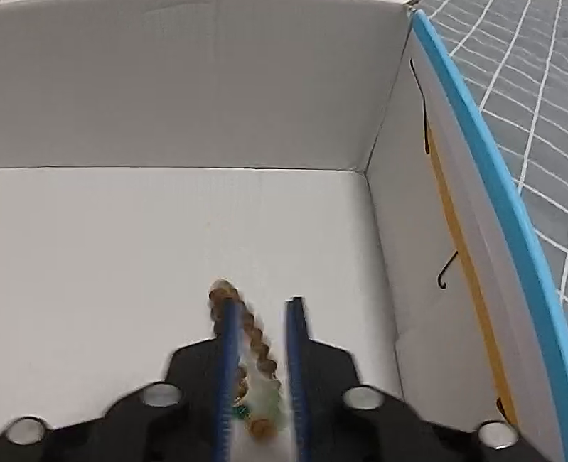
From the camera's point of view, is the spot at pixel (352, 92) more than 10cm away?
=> yes
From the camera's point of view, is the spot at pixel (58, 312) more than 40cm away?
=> no
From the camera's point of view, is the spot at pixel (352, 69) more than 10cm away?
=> yes
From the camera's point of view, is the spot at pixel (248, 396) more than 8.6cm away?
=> yes
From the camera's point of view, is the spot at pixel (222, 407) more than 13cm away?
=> no
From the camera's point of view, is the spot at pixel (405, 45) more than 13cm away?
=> yes
